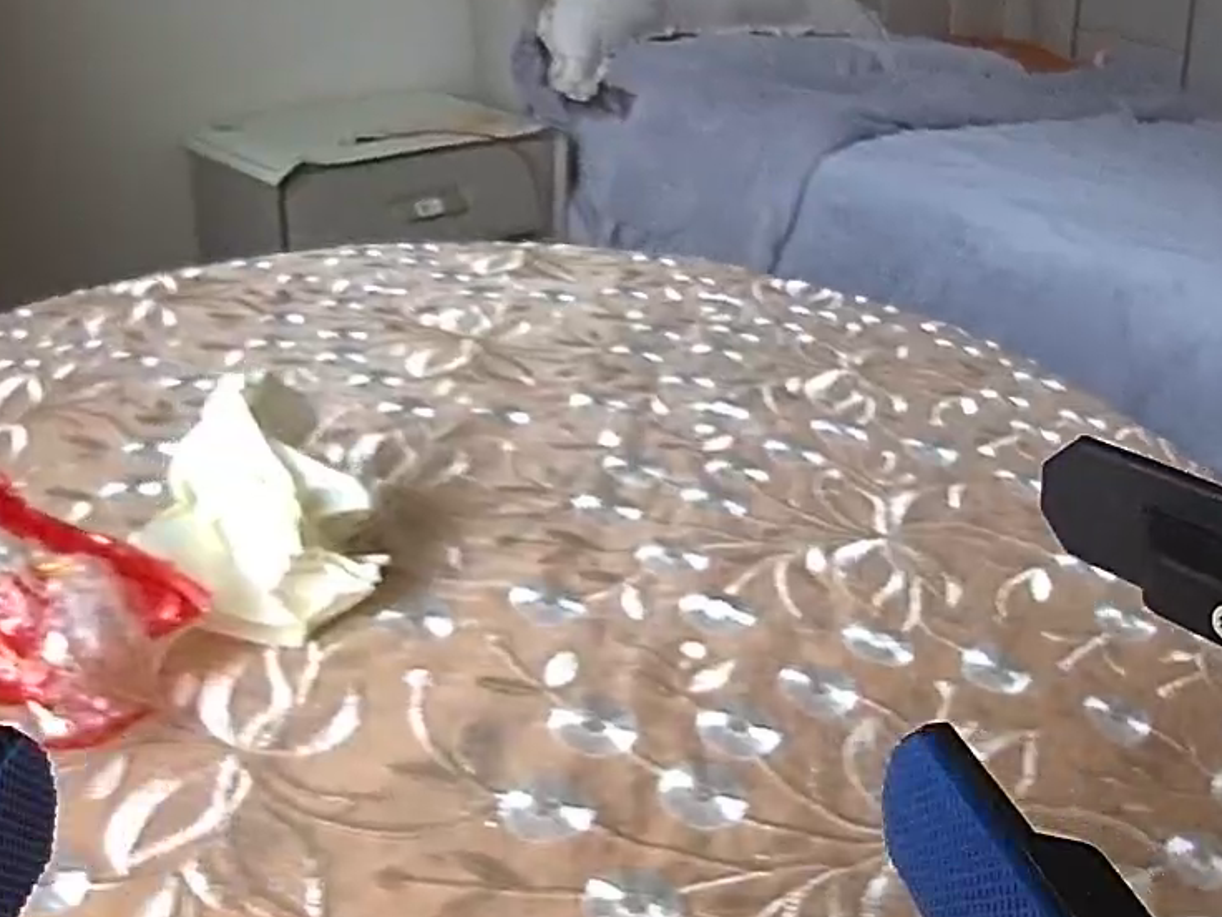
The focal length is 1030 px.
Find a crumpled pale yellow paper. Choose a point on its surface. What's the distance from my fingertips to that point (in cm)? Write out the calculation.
Where the fingertips would meet: at (461, 729), depth ≈ 13.1 cm
Crumpled pale yellow paper: at (268, 514), depth ≈ 31.8 cm
Ahead = object depth − fingertip depth = 31.8 − 13.1 = 18.7 cm
Right of the fingertips ≈ -6.1 cm
Down from the fingertips ≈ -1.9 cm
Distance = √(ahead² + right² + down²) = √(18.7² + (-6.1)² + (-1.9)²) = 19.8 cm
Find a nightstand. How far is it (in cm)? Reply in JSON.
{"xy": [376, 165], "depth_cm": 135.9}
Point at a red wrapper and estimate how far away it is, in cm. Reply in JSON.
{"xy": [68, 623], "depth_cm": 27.1}
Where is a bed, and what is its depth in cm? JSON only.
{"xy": [1123, 231], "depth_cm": 93.6}
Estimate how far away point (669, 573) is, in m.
0.361
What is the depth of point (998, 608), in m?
0.337
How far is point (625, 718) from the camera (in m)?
0.296
